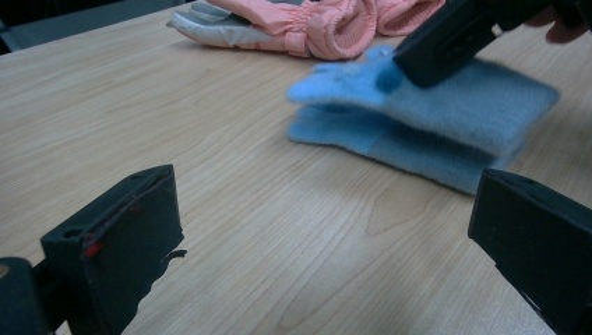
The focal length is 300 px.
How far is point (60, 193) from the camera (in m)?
0.178
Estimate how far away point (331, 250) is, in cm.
13.9
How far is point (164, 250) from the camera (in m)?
0.077
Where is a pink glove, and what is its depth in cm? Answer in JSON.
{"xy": [323, 30], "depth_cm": 24.8}
